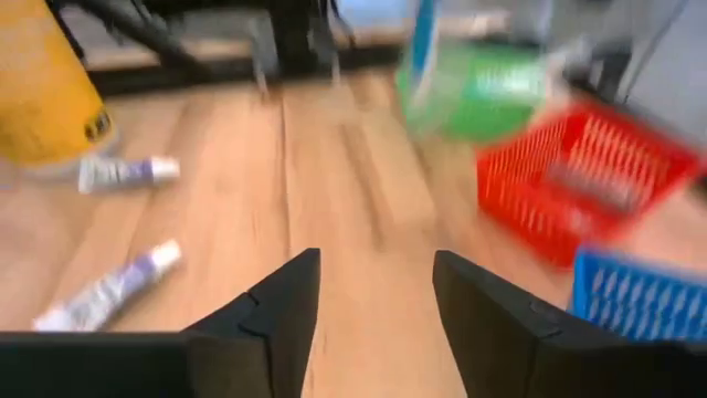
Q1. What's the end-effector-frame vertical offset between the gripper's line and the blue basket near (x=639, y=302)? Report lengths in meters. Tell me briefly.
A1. Jog 0.082m down.

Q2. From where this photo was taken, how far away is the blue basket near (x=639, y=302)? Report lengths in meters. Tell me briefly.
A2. Looks like 0.221m.

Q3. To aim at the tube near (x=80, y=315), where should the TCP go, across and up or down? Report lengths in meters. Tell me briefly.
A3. 0.200m to the left and 0.108m down should do it.

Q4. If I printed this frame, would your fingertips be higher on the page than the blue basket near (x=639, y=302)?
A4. Yes.

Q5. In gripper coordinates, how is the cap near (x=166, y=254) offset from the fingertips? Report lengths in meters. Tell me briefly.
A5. You'd move 0.156m to the left, 0.083m down and 0.151m forward.

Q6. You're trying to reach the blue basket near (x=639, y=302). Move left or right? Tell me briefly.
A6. Right!

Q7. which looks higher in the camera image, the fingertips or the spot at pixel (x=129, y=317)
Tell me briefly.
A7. The fingertips are higher in the camera image.

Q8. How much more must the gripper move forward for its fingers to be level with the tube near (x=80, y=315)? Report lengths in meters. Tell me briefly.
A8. Close to 0.108m.

